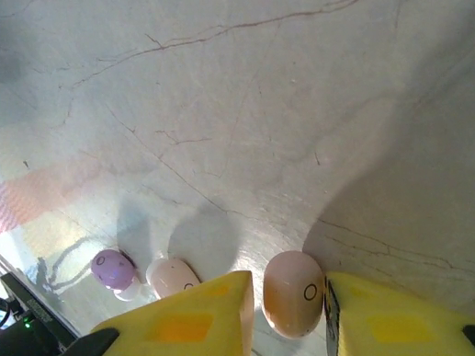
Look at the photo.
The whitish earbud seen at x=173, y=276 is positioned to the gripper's left.
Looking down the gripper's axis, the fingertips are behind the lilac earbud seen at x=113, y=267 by 59 mm.
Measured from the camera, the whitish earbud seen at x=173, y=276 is 135 mm away.
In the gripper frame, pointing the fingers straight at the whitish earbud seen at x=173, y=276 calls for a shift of 43 mm left and 28 mm down.
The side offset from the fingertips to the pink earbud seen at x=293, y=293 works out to 1 mm right.
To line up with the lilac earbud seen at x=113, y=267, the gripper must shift left.
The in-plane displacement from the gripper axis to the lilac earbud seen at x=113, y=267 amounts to 81 mm left and 49 mm down.
